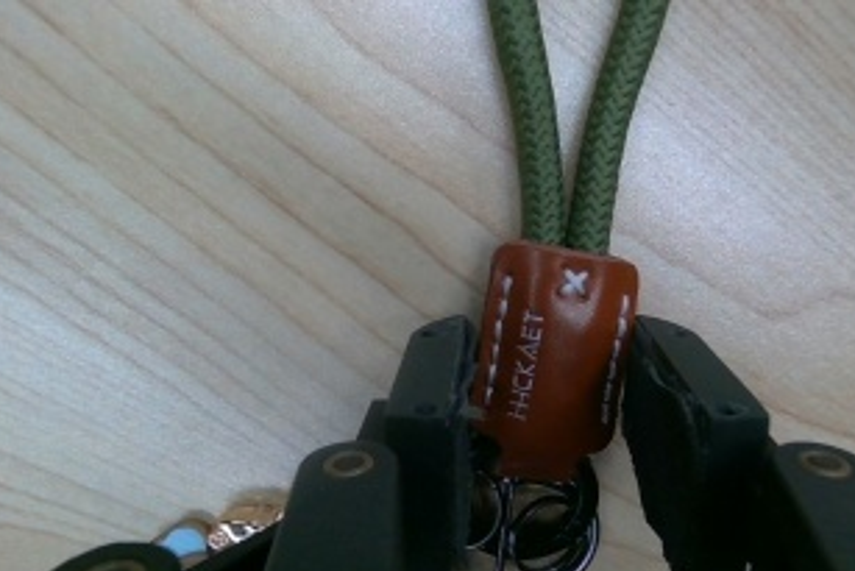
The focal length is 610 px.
Judging by the image, how wide do you think the brown tag seen at (561,299) is? Give it in cm. Digits only.

2.0

What is the maximum extent of the brown tag seen at (561,299)? Give it in cm. Digits only.

3.2

